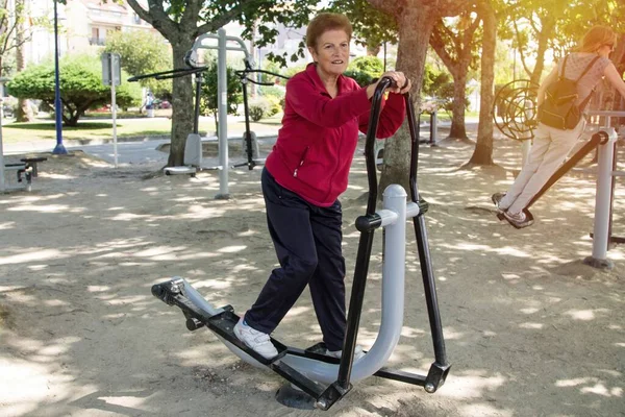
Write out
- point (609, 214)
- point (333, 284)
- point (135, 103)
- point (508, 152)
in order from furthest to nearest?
point (135, 103) > point (508, 152) > point (609, 214) > point (333, 284)

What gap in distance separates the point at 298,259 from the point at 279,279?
0.40 ft

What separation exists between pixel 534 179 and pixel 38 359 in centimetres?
429

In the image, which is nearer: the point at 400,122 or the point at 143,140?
the point at 400,122

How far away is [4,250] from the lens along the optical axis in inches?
232

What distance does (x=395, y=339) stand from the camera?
2676 mm

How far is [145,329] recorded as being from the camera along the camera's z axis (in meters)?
3.93

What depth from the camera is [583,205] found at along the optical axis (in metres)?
8.33

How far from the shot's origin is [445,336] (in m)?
3.92

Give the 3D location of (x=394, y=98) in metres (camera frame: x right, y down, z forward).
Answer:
(0.33, -0.45, 2.85)

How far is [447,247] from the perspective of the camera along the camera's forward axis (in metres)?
6.09

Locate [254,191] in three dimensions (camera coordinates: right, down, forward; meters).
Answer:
(-0.77, -0.23, 9.41)

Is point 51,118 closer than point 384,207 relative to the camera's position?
No

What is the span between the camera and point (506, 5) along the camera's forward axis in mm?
9281

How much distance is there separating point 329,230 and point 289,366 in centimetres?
60

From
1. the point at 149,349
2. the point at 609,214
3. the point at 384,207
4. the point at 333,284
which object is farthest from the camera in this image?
the point at 609,214

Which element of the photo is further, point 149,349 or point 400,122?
point 149,349

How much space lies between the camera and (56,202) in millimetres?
8625

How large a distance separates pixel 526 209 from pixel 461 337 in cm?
269

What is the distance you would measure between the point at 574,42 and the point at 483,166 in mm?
9264

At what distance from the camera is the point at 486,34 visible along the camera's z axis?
1287cm

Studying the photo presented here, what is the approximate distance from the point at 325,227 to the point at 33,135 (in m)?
19.0

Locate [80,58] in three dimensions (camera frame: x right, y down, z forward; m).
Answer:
(-8.25, -5.32, 25.00)
